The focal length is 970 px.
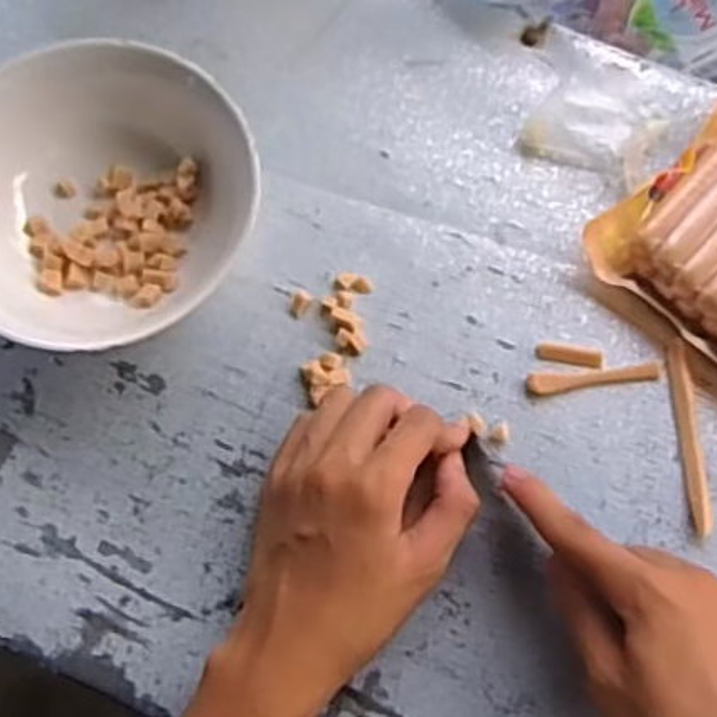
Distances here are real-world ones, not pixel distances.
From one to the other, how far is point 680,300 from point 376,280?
153mm

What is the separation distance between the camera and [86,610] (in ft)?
1.497

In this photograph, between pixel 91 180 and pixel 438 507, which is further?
pixel 91 180

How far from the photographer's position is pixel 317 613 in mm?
404

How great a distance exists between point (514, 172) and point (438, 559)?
212 millimetres

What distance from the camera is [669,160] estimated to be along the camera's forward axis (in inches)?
19.96

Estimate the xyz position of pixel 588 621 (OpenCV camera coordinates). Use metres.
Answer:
(0.095, 0.109, 0.394)

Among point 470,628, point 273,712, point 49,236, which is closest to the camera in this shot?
point 273,712

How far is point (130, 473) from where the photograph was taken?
475 mm

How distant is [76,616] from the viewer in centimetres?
45.5

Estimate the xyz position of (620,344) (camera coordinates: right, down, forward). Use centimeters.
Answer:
(13.1, -0.7, 48.1)

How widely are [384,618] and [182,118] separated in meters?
0.262

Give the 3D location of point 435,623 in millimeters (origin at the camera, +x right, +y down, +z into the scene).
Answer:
(36, 124, 448)

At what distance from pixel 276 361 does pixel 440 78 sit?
18.1 cm

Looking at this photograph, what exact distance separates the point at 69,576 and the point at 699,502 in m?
0.300

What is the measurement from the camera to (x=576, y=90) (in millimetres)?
507

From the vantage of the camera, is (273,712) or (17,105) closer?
(273,712)

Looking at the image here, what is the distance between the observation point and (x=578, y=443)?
46.8 centimetres

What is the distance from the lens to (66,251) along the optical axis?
489 millimetres

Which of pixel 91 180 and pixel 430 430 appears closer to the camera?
pixel 430 430

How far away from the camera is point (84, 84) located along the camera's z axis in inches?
18.68

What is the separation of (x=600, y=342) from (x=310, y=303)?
0.483 ft

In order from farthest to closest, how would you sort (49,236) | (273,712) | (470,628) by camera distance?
(49,236), (470,628), (273,712)
